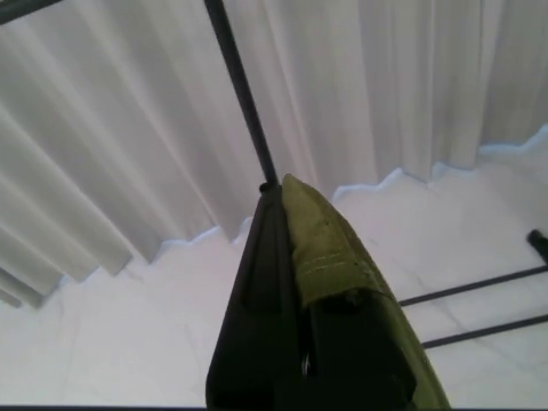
Question: Using depth, how far is the point at (414,123) from the point at (394,147)? Use millimetres. Number only.
Answer: 123

Question: How far is the point at (394,147) from where the picture was taken? Use millimetres. Number only.
Answer: 1448

Question: how far is the point at (523,83) from the point at (59,38) in real life
Use millimetres. Number only.
Answer: 1489

Question: Please determine how far apart the point at (521,351) and the point at (24,128) are. Use millimetres. Number only.
Answer: 1546

Question: What's the depth of the point at (521,351) in this frame? Use millimetres. Number only.
Answer: 1058

Question: Is the point at (324,54) more remote from the camera than the point at (523,83)? Yes or no?
Answer: No.

